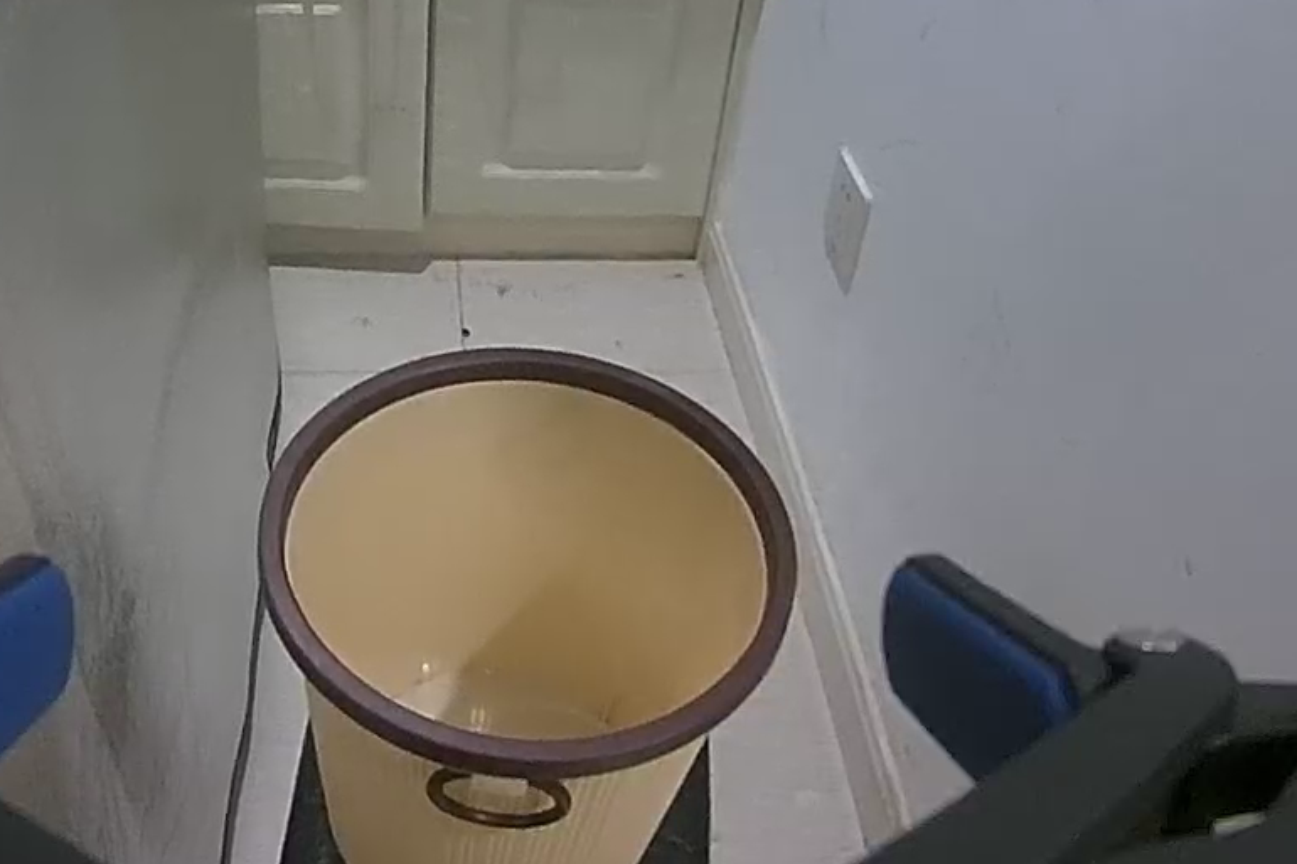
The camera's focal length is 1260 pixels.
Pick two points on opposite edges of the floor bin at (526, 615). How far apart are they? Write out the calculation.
Physical span ≈ 22.4 cm
Edge pixels: (277, 626), (789, 626)
Span in pixels = 789 − 277 = 512 px
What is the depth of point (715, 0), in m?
1.365
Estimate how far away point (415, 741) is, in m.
0.477
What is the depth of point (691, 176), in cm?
150.9
